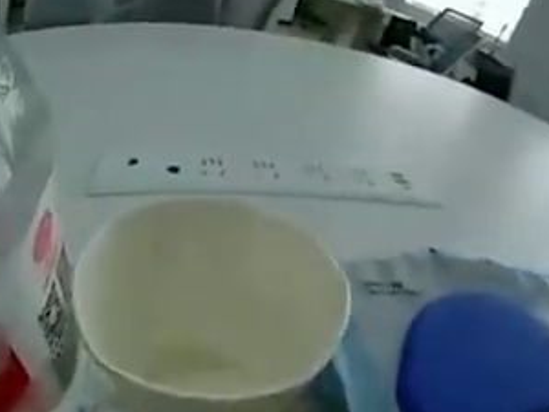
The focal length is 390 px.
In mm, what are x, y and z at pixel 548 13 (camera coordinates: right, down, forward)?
(1846, -1597, 2121)

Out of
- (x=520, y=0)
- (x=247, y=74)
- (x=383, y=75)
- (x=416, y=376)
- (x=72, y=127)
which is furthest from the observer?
(x=520, y=0)

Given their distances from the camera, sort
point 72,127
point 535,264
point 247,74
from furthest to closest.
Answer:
1. point 247,74
2. point 72,127
3. point 535,264

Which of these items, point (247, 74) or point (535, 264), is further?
point (247, 74)

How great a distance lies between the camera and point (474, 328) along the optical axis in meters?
0.158

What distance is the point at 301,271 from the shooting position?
0.128 metres

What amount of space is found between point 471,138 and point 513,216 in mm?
159

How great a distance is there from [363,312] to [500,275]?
10.2 cm

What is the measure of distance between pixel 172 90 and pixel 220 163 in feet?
0.515

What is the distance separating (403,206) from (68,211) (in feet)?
0.800

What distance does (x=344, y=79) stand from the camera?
1.652 feet

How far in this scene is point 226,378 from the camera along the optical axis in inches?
5.98

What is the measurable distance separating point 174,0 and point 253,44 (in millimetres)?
394

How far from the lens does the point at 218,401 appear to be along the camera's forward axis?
8.3cm

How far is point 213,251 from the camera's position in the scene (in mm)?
142

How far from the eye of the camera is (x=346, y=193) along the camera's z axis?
0.942 ft

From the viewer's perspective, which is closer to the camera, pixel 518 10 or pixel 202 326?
pixel 202 326

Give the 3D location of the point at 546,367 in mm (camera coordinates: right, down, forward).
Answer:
(138, 79, 151)

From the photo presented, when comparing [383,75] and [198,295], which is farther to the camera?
[383,75]

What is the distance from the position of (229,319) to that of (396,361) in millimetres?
76

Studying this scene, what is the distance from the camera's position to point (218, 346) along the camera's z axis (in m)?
0.154

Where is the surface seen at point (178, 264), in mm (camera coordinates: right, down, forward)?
(-36, 20, 142)

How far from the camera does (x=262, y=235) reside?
136 mm
